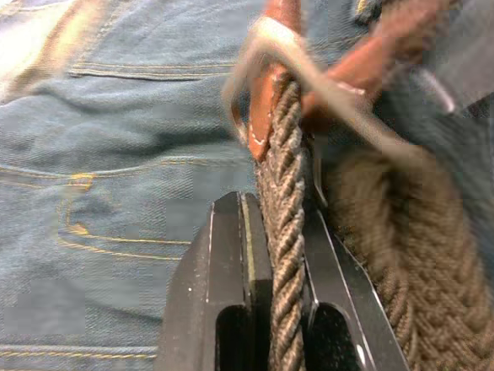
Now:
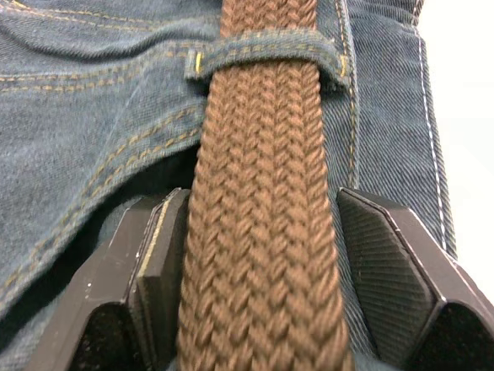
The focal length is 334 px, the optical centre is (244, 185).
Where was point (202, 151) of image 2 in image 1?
moved
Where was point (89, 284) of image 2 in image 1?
on the gripper
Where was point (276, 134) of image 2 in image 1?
moved
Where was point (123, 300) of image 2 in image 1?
on the gripper
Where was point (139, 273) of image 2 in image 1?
on the gripper
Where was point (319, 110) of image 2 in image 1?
moved
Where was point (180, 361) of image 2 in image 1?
on the gripper
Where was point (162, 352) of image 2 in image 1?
on the gripper
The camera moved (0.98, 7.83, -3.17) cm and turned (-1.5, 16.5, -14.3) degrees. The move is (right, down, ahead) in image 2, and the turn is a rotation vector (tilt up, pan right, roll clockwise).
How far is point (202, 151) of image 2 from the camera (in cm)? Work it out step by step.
Same point in image 1: it moved, so can't triangulate
Depth by eye: about 7.9 cm
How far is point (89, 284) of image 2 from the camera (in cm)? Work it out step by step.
Same point in image 1: it moves with the camera, so can't triangulate
Depth by eye: about 5.6 cm
